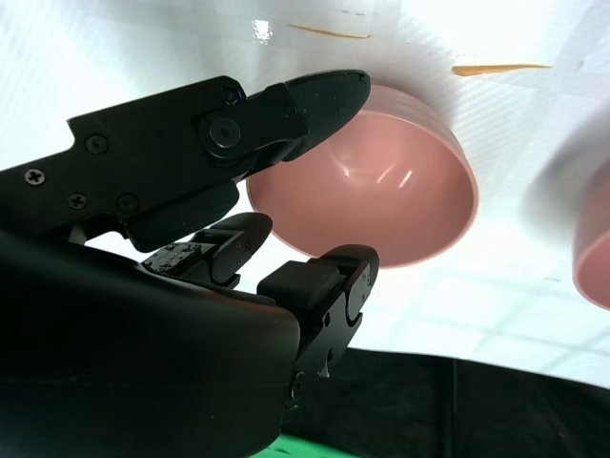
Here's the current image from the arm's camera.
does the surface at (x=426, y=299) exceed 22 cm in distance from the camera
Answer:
yes
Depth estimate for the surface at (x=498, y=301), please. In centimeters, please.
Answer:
Close to 34.7 cm.
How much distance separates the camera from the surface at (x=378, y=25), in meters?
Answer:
Roughly 0.177 m from the viewpoint.
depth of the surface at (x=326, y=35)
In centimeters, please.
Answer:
Close to 18.5 cm.
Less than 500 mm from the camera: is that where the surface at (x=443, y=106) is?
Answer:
yes
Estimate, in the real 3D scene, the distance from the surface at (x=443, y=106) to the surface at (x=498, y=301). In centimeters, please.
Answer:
22.1 cm or so.
